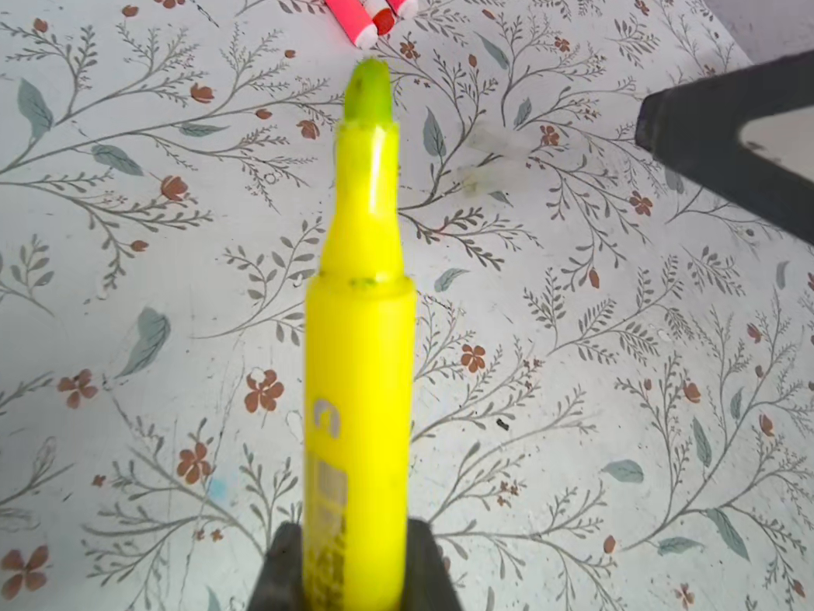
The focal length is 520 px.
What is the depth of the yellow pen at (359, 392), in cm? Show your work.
True size ≈ 1.4 cm
Edge pixels: (304, 391), (411, 393)
Size in pixels = √((411 − 304)² + (393 − 391)²) = 107 px
Distance from the camera = focal length × true size ÷ size in pixels = 520 × 1.4 ÷ 107 = 6.8 cm
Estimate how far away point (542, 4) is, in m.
0.402
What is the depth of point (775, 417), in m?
0.316
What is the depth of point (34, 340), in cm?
19.4
